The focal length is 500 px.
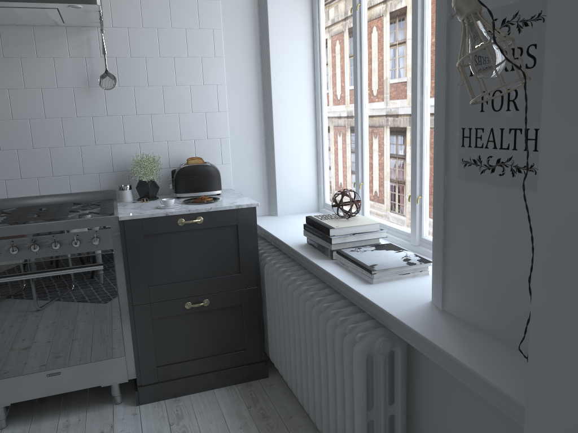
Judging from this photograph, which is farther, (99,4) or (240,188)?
(240,188)

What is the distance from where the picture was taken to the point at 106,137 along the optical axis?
117 inches

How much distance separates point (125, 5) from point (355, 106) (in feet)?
4.79

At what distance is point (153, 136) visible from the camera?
3.07 metres

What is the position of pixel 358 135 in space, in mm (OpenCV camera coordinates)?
(384, -453, 2777)

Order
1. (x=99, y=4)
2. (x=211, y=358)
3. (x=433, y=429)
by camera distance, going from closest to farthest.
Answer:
(x=433, y=429), (x=99, y=4), (x=211, y=358)

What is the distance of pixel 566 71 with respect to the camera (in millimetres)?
829

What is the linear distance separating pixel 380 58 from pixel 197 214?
4.05ft

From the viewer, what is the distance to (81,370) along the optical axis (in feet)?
8.40

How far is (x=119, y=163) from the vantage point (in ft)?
9.94

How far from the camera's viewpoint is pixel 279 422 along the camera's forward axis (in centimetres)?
248

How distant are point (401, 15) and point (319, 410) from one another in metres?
1.84

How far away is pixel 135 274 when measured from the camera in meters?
2.56

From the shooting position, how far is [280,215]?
334cm

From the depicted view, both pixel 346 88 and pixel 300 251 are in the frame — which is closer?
pixel 300 251

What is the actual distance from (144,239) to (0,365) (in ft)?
2.96

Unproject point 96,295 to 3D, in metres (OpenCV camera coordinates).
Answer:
(-0.97, 0.40, 2.52)

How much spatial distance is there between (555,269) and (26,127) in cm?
282

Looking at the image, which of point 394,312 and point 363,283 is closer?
point 394,312

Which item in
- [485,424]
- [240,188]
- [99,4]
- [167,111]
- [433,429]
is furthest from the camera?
[240,188]

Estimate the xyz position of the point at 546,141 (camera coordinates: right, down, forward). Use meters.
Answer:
(0.45, -0.13, 0.87)

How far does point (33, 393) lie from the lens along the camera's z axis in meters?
2.50

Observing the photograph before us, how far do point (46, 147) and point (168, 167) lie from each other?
70cm
